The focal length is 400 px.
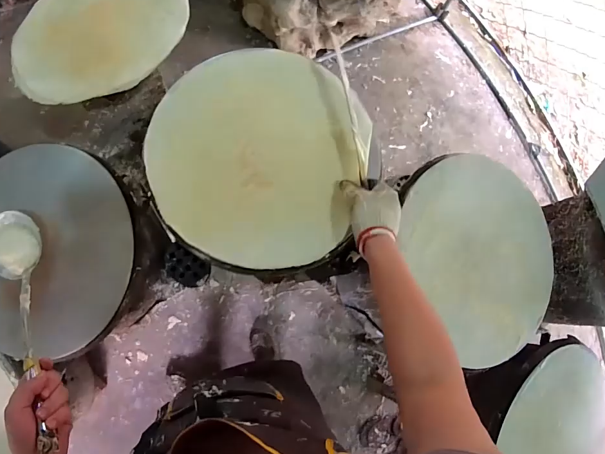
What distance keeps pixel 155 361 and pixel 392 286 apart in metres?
1.137

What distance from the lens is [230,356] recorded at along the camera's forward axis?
4.490 feet

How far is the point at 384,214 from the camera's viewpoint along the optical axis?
0.562m

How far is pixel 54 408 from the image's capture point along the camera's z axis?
296 mm

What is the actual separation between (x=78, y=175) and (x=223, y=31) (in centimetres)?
130.3

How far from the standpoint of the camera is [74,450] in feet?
3.914

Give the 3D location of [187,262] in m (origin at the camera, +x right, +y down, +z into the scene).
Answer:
(-0.254, 0.079, 0.850)

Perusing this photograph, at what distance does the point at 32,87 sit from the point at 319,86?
55.8 cm

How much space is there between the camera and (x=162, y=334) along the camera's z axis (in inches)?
52.65

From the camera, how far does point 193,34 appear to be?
159.4 centimetres

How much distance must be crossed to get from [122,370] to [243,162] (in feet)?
3.531

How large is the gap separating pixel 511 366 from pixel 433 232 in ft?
1.238

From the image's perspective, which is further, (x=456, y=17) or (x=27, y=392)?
(x=456, y=17)

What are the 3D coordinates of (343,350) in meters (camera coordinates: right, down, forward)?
(0.167, 0.463, 1.449)

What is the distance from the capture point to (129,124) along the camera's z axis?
939mm

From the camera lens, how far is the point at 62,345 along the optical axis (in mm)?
548

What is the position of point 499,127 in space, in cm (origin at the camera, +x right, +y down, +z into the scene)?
(103.2, -50.0, 180.8)

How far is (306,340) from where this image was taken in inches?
56.70

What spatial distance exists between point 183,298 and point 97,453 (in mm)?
754
